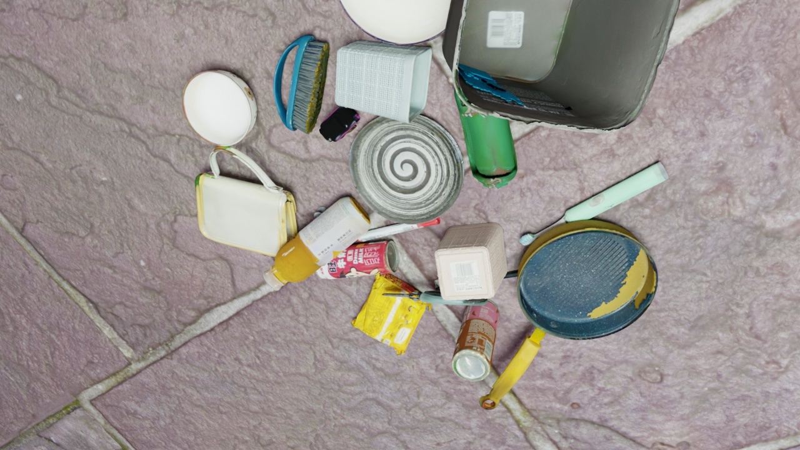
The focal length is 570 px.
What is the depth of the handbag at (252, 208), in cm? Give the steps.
Edges: (240, 150), (240, 248)
Real span across the line of sight ≈ 15.9 cm
Span in the image = 248 - 150 = 98 px
Distance = focal length · real span / span in the image = 570 · 15.9 / 98 = 92.5 cm
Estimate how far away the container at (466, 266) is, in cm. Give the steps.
Edges: (470, 224), (470, 299)
Real span across the line of sight ≈ 11.2 cm
Span in the image = 299 - 224 = 75 px
Distance = focal length · real span / span in the image = 570 · 11.2 / 75 = 85.1 cm
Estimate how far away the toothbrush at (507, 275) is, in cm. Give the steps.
Edges: (434, 284), (518, 274)
Real span across the line of sight ≈ 13.5 cm
Span in the image = √((518 - 434)² + (284 - 274)²) = 85 px
Distance = focal length · real span / span in the image = 570 · 13.5 / 85 = 90.5 cm
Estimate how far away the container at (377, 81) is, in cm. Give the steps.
Edges: (335, 81), (428, 81)
Real span across the line of sight ≈ 12.7 cm
Span in the image = 428 - 335 = 93 px
Distance = focal length · real span / span in the image = 570 · 12.7 / 93 = 77.8 cm
